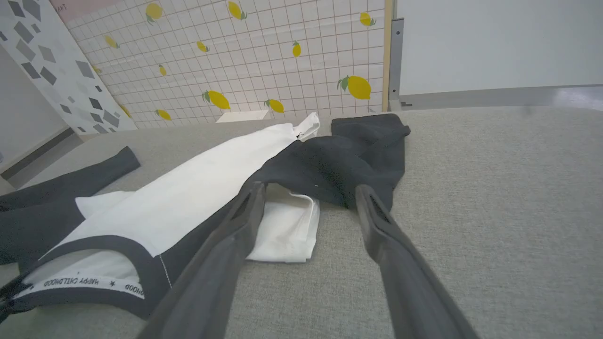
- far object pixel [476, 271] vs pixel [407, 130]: pixel [407, 130]
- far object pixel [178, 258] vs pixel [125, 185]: pixel [125, 185]
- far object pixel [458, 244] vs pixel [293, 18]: pixel [293, 18]
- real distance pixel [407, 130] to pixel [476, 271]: 18.8 cm
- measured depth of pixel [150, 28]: 84.8 cm
